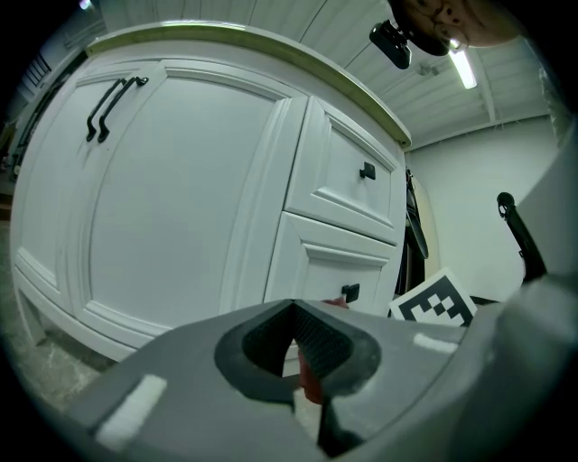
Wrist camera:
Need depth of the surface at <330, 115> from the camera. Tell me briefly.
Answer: The camera sees the surface at <330, 115> at a depth of 19.4 cm.
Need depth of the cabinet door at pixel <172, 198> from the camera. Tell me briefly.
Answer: The camera sees the cabinet door at pixel <172, 198> at a depth of 11.9 cm.
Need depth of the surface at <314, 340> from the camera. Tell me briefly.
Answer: The camera sees the surface at <314, 340> at a depth of 7.6 cm.
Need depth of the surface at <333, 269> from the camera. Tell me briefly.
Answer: The camera sees the surface at <333, 269> at a depth of 19.9 cm.
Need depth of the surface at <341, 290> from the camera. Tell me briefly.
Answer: The camera sees the surface at <341, 290> at a depth of 20.6 cm.
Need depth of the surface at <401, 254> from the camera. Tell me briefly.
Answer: The camera sees the surface at <401, 254> at a depth of 28.7 cm.
